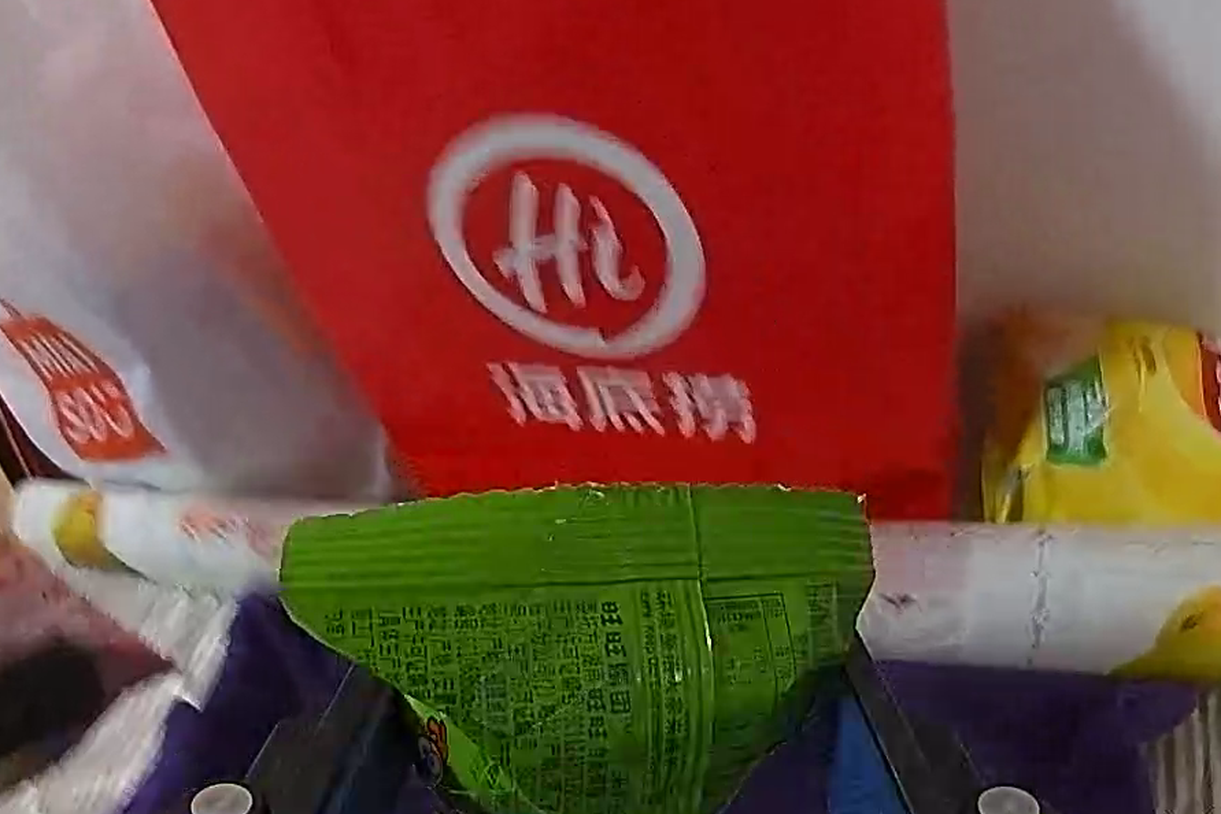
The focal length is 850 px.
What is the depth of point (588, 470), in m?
0.318
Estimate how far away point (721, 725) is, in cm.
8.8
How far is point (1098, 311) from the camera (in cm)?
33.4
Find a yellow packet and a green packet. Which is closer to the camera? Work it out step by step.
Yellow packet: at (1113, 418), depth ≈ 27.4 cm
Green packet: at (595, 654), depth ≈ 8.6 cm
Compare the depths: 8.6 < 27.4
Closer: green packet
